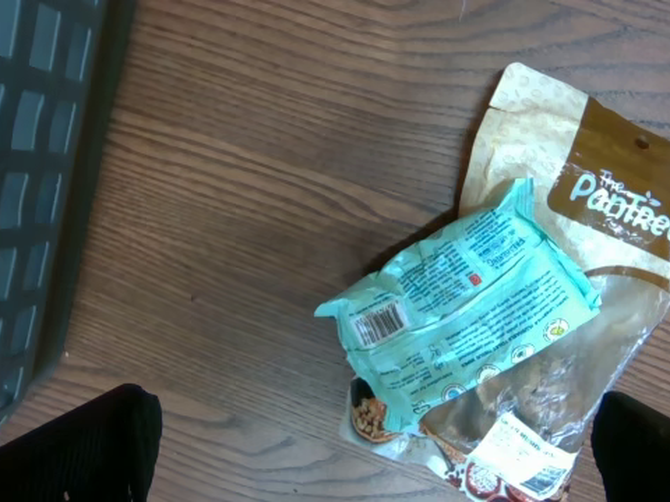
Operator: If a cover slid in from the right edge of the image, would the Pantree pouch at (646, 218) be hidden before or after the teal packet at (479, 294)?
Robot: Before
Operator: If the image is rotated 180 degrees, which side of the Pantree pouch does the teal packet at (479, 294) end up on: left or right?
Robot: Right
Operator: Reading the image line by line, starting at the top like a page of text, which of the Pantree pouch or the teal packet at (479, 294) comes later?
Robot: The teal packet
